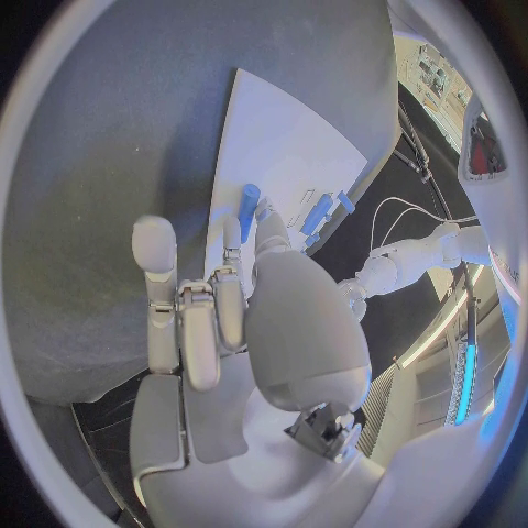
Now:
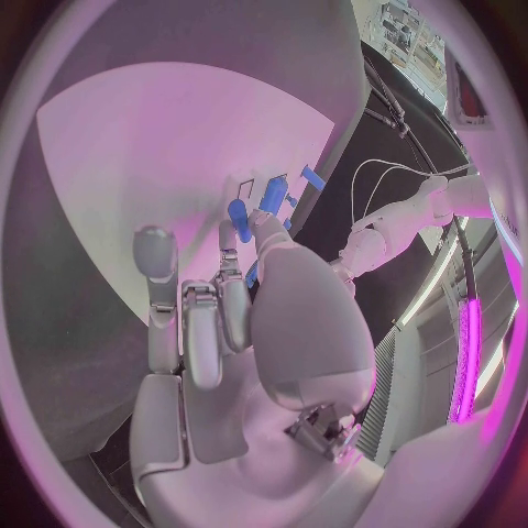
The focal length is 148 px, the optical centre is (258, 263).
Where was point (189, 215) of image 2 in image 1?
[275, 198]
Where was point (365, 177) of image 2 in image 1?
[386, 213]
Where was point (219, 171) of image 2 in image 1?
[299, 176]
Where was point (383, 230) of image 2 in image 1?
[396, 261]
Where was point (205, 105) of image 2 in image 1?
[308, 134]
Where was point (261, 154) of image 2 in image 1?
[320, 174]
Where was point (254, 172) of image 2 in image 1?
[314, 185]
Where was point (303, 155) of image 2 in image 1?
[341, 182]
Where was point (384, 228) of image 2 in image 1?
[398, 259]
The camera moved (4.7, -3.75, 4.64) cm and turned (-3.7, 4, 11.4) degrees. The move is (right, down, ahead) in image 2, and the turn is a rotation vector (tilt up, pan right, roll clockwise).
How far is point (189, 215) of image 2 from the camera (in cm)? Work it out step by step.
Same point in image 1: (275, 198)
Lens distortion: too large to triangulate
Depth ≈ 10.3 cm
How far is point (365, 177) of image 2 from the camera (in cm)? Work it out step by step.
Same point in image 1: (386, 213)
Lens distortion: too large to triangulate
Depth ≈ 53.5 cm
